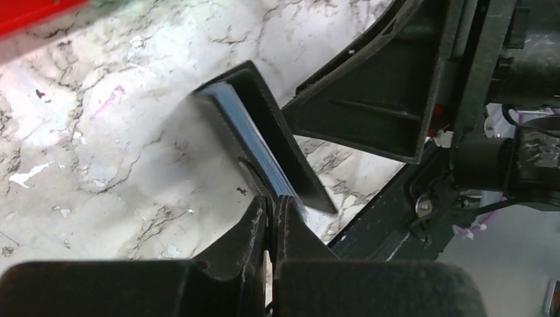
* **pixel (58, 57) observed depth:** 18.6 centimetres.
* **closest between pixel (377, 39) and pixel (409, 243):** Pixel (377, 39).
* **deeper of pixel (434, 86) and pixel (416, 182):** Pixel (416, 182).
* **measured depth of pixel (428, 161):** 37.6 centimetres.
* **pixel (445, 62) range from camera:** 15.1 centimetres.
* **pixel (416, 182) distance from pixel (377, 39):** 24.4 centimetres.
